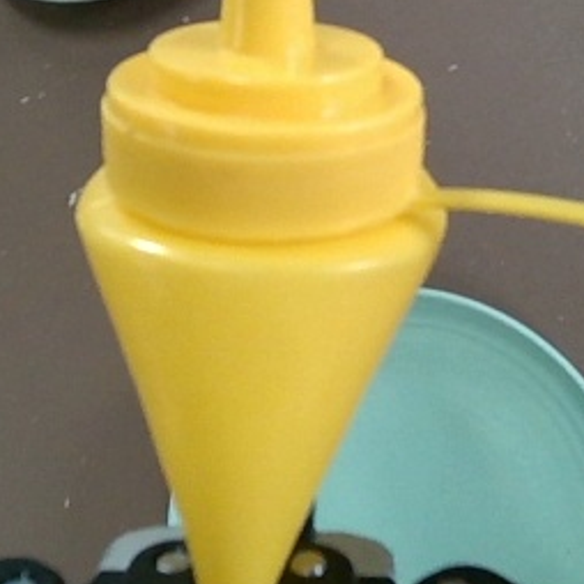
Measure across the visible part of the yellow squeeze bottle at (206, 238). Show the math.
Real size ≈ 3.7 cm
Edge pixels: (85, 191), (402, 314)
Apparent size = sqrt((402 - 85)^2 + (314 - 191)^2) = 340 px
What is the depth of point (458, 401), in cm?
37.4
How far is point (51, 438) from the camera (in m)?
0.440
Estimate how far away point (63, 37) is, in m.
0.490
